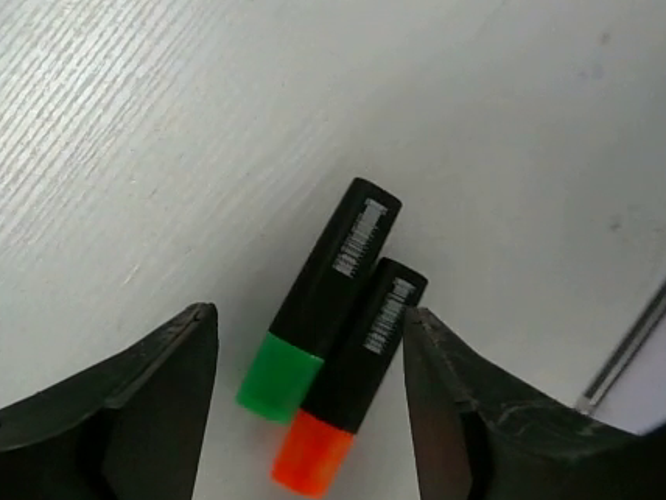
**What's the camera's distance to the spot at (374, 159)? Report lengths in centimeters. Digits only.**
25.9

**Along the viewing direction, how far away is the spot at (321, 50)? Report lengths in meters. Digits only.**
0.247

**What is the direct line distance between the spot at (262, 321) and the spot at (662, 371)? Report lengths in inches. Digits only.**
8.1

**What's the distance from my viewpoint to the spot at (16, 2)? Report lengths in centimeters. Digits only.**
21.7

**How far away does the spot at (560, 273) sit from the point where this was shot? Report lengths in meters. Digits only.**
0.290

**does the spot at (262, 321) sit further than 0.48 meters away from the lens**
No.

